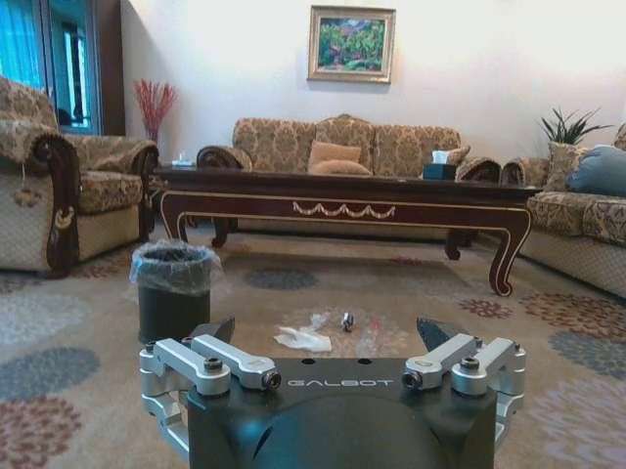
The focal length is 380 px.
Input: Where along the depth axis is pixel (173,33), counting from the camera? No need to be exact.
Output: 3.7 metres from the camera.
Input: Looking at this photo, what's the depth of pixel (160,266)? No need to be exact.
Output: Around 1.1 metres.
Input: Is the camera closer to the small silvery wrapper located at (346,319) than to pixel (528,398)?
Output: no
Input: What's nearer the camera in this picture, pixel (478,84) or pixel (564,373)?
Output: Pixel (564,373), I think.
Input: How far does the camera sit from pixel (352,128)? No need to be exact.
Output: Pixel (352,128) sits about 3.5 metres away.
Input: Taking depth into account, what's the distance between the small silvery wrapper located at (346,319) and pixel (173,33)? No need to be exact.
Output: approx 3.5 metres
